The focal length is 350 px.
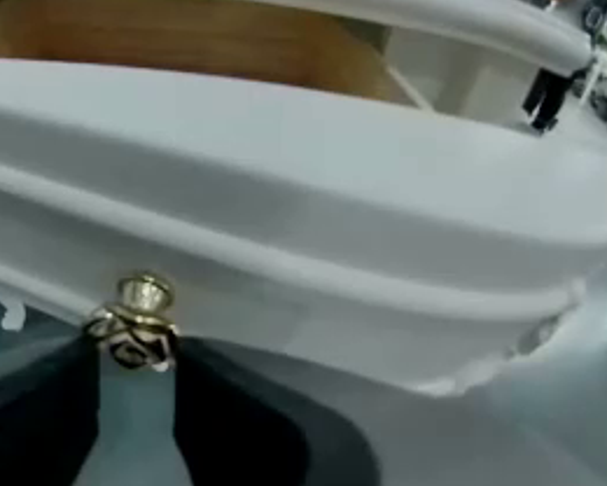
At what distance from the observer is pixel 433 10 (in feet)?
0.59

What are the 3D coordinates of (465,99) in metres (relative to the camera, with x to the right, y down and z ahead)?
(0.130, -0.101, 0.270)

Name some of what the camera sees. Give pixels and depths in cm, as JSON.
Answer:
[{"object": "brass knob", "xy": [138, 323], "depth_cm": 9.8}]

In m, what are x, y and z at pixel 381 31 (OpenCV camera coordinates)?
(0.068, -0.149, 0.246)

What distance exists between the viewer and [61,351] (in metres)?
0.08

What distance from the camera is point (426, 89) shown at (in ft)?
0.93

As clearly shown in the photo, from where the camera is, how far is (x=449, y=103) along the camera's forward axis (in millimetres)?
284

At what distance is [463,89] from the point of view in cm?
26.8

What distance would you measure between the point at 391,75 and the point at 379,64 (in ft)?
0.06

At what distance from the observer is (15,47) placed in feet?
0.66

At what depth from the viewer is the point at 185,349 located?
0.313 feet

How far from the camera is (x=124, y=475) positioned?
1.838ft
